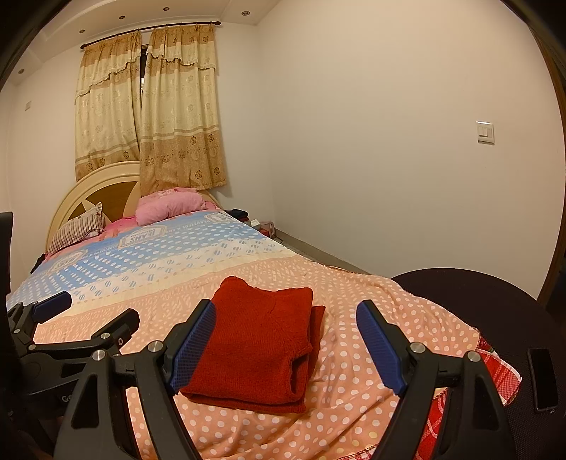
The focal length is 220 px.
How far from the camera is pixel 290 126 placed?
167.0cm

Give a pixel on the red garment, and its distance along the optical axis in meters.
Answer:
(255,343), 0.279 meters

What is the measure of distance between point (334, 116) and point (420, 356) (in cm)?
150.5

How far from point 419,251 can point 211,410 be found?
1193 mm

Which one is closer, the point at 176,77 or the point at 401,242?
the point at 401,242

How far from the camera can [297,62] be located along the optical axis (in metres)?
1.300

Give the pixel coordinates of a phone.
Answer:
(543, 379)

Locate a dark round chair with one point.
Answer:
(495, 318)

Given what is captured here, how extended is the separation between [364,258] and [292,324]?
1.245 m

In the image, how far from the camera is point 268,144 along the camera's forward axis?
6.729 feet

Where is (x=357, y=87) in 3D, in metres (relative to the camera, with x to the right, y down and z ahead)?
(0.435, -0.932, 1.005)

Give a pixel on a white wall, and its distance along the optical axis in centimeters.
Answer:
[389,142], 99.1 centimeters

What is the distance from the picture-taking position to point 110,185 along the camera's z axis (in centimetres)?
140.6

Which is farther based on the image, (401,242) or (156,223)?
(156,223)

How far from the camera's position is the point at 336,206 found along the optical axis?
152.2cm

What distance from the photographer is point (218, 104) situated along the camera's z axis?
5.722 ft

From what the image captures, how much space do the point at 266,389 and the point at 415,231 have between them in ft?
3.657

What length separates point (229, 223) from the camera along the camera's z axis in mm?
1136

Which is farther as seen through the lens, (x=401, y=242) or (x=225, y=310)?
(x=401, y=242)

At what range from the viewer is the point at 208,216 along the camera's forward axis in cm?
130.3

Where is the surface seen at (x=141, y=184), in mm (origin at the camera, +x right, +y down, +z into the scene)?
(-1267, -514, 1558)
